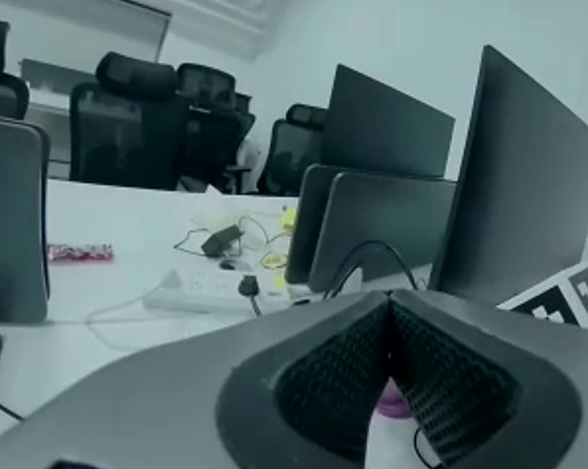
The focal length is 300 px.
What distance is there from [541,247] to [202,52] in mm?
3482

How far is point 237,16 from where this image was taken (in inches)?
109.73

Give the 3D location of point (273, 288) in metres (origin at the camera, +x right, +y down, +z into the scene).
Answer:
(-0.038, 0.097, 0.566)

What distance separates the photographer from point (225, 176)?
75.60 inches

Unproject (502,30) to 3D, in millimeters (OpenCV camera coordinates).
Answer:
(984, -980, 978)

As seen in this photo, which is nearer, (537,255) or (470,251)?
(470,251)

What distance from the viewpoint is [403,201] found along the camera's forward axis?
604 mm

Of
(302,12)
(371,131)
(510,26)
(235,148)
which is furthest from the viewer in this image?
(302,12)

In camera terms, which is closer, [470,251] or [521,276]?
[470,251]

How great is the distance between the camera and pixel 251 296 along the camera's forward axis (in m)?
0.511

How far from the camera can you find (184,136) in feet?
4.735

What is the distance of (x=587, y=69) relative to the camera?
2.282 feet

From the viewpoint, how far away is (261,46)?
3157 mm

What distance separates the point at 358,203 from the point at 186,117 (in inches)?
46.15

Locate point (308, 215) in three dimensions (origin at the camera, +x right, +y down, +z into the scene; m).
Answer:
(0.026, -0.033, 0.548)

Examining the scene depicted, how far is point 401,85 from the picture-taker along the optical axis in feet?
5.167

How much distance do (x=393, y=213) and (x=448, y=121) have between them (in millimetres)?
511

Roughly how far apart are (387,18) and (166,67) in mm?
1458

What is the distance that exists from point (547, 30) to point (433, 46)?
0.679 m

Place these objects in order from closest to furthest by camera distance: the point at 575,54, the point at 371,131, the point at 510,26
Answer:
the point at 371,131 → the point at 575,54 → the point at 510,26

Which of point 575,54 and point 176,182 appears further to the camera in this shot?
point 176,182

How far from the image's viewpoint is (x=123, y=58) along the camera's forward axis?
1.170m

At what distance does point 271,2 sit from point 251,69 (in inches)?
31.79
